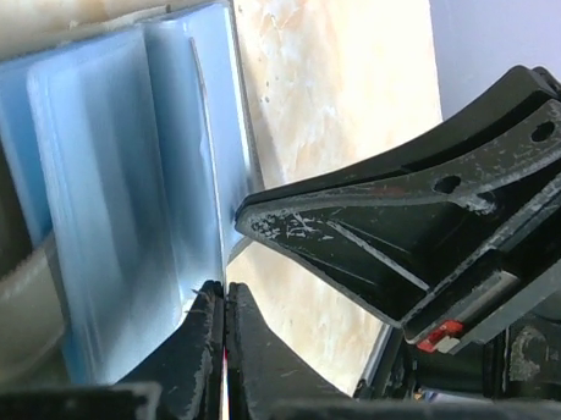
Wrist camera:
Query: For this image, determine the depth of pixel 218,68.
Result: It's roughly 18.4cm from the lens.
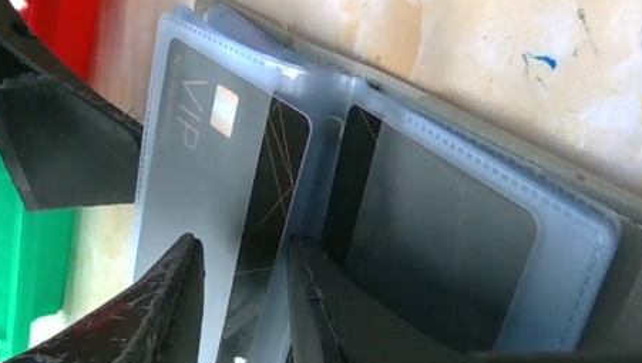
Query: For this image, determine the depth of pixel 443,108.
Result: It's roughly 12.1cm from the lens.
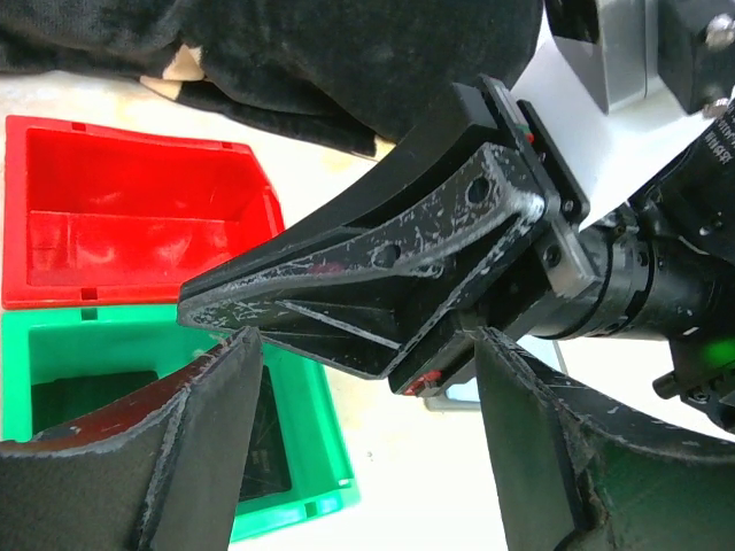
Query: For this image, determine the depth of pixel 33,83.
Result: It's roughly 37.8cm from the lens.
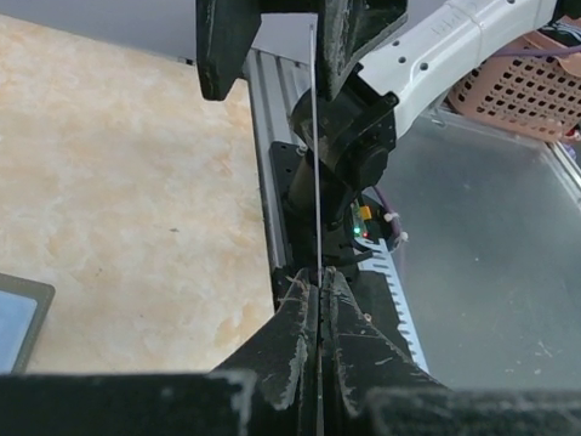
Query: For this image, determine the depth of pixel 400,388.
Result: It's roughly 3.3cm from the lens.
